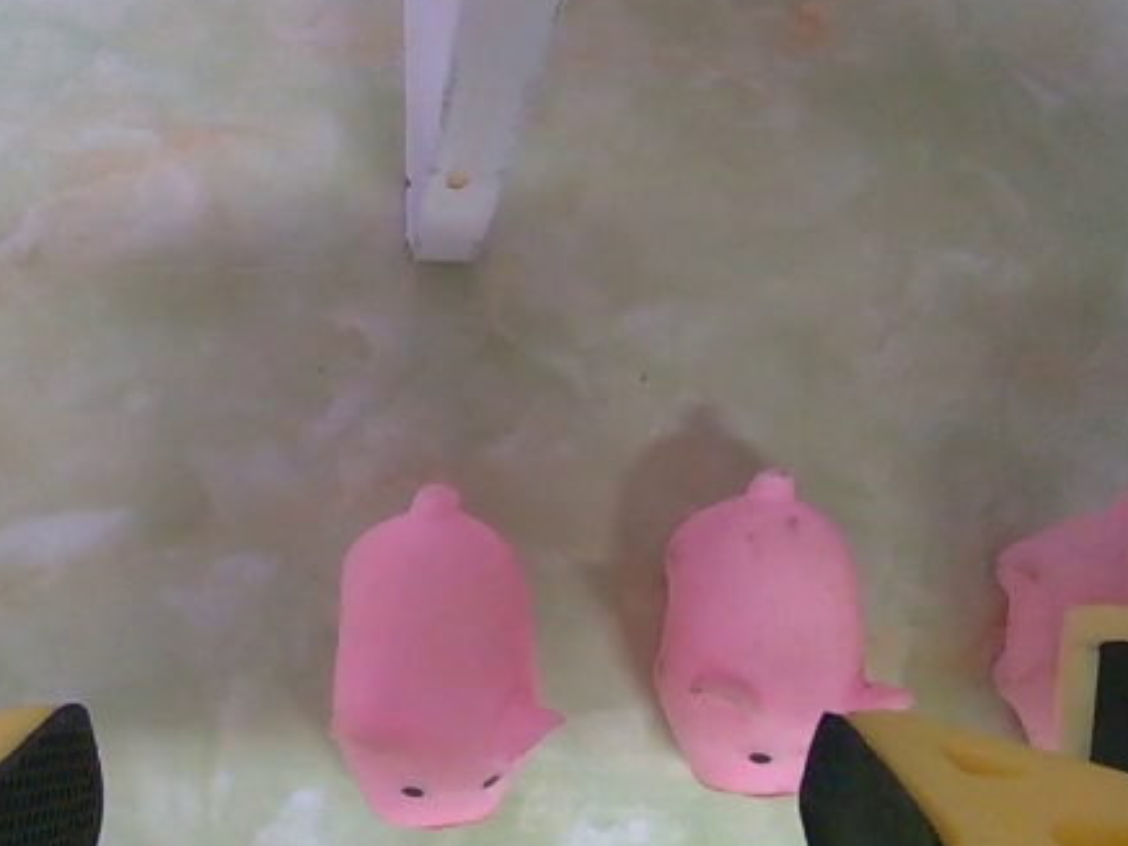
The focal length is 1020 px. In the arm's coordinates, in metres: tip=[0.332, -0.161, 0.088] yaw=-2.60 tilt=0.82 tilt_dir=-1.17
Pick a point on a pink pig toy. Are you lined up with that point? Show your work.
Pink pig toy: pixel (438, 712)
Spot straight below the gripper: (403, 691)
Error right in the image ≈ 0.006 m
Error up in the image ≈ -0.002 m
Image right, in the arm's axes = (cos(yaw), sin(yaw)) = (cos(-2.60), sin(-2.60)) = (-0.857, -0.516)
Image up, in the arm's axes = (-sin(yaw), cos(yaw)) = (0.516, -0.857)
Move = error right × image right + error up × image up = 0.006 × (-0.857, -0.516) + (-0.002) × (0.516, -0.857) = (-0.006, -0.001) m
New position = tip + move = (0.332, -0.161) + (-0.006, -0.001) = (0.326, -0.162) m
Length of the move = √((-0.006)² + (-0.001)²) = 0.006 m
Lined up (within 0.02 m)? 0.006 < 0.02, so yes
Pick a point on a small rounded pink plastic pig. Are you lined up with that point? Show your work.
Small rounded pink plastic pig: pixel (1118, 557)
Spot straight below the gripper: (403, 691)
Error right in the image ≈ 0.111 m
Error up in the image ≈ 0.022 m
Image right, in the arm's axes = (cos(yaw), sin(yaw)) = (cos(-2.60), sin(-2.60)) = (-0.857, -0.516)
Image up, in the arm's axes = (-sin(yaw), cos(yaw)) = (0.516, -0.857)
Move = error right × image right + error up × image up = 0.111 × (-0.857, -0.516) + 0.022 × (0.516, -0.857) = (-0.084, -0.076) m
New position = tip + move = (0.332, -0.161) + (-0.084, -0.076) = (0.248, -0.237) m
Length of the move = √((-0.084)² + (-0.076)²) = 0.113 m
Lined up (within 0.02 m)? 0.113 ≥ 0.02, so no
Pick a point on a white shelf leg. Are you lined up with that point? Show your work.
White shelf leg: pixel (485, 3)
Spot straight below the gripper: (403, 691)
Error right in the image ≈ 0.002 m
Error up in the image ≈ 0.073 m
Image right, in the arm's axes = (cos(yaw), sin(yaw)) = (cos(-2.60), sin(-2.60)) = (-0.857, -0.516)
Image up, in the arm's axes = (-sin(yaw), cos(yaw)) = (0.516, -0.857)
Move = error right × image right + error up × image up = 0.002 × (-0.857, -0.516) + 0.073 × (0.516, -0.857) = (0.036, -0.064) m
New position = tip + move = (0.332, -0.161) + (0.036, -0.064) = (0.368, -0.225) m
Length of the move = √(0.036² + (-0.064)²) = 0.073 m
Lined up (within 0.02 m)? 0.073 ≥ 0.02, so no
